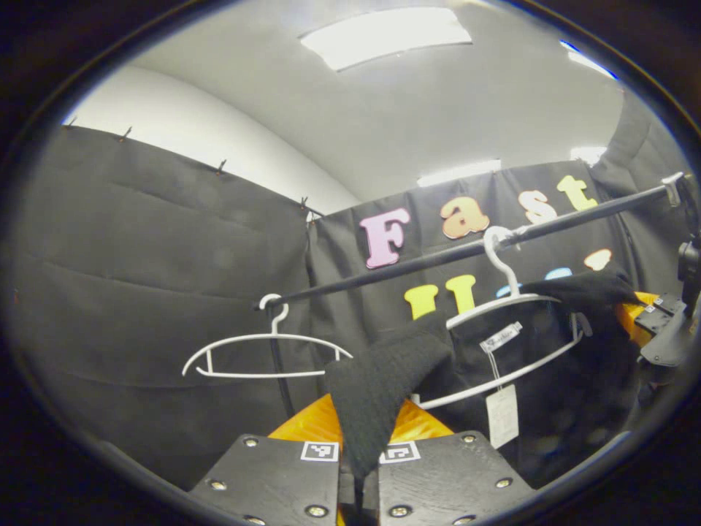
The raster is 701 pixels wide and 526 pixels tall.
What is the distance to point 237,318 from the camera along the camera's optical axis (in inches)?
36.05

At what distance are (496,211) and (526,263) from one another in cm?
35.0

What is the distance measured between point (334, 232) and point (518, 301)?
131.4cm

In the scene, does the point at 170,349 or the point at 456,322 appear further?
the point at 170,349

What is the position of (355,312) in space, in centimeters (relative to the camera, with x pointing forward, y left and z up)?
(117.6, -2.4, -28.8)

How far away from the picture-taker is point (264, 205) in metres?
1.354

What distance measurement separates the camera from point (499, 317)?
9.35 inches

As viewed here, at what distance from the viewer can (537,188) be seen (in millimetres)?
850

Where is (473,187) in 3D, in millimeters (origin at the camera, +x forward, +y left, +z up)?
(1121, -688, 487)

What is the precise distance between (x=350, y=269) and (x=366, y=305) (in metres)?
0.265

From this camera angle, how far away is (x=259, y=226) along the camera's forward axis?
1256 mm

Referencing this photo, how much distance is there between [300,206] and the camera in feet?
5.412

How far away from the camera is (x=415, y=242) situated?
47.17 inches

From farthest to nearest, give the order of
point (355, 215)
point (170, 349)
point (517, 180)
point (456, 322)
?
point (355, 215) > point (517, 180) > point (170, 349) > point (456, 322)

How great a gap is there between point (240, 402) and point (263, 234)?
3.277 feet

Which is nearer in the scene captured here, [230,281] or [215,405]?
[215,405]

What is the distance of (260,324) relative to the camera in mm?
990

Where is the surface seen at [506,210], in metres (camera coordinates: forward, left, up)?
(0.963, -0.783, 0.304)

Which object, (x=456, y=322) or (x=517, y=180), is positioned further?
(x=517, y=180)

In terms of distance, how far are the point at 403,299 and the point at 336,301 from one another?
370 millimetres

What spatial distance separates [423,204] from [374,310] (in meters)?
0.733

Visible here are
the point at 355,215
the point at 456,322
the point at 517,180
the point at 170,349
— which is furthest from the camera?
the point at 355,215

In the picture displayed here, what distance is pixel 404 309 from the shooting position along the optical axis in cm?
105.2
